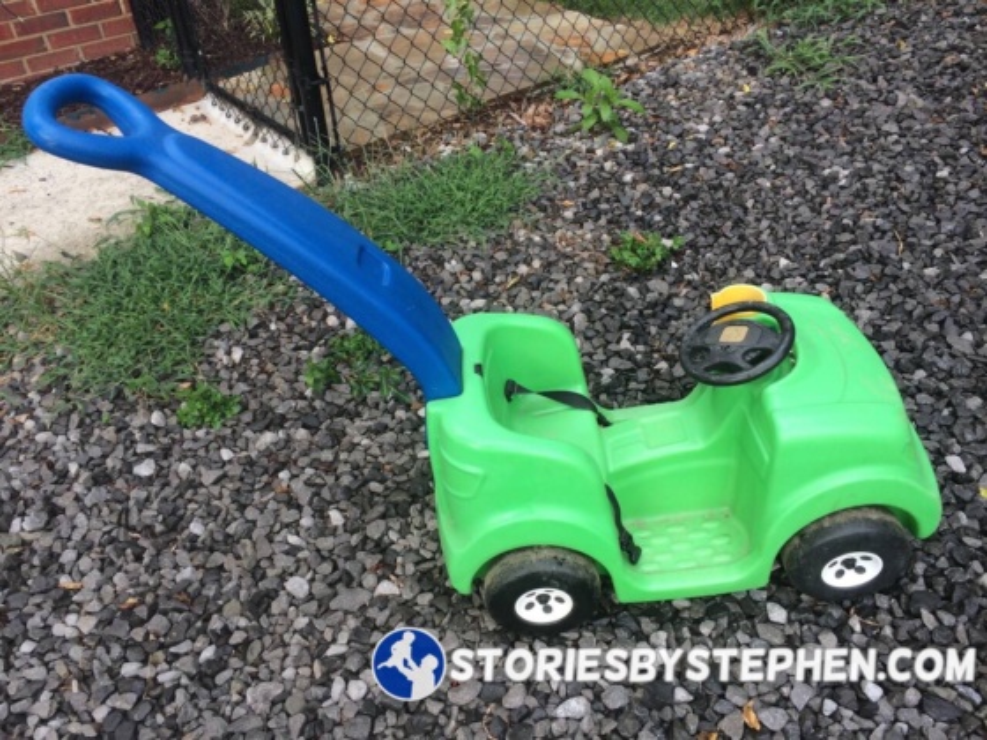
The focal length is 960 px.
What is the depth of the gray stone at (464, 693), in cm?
167.2
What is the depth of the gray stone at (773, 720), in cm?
159.1
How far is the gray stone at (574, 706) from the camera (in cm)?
163.3
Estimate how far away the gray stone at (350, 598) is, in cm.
182.9
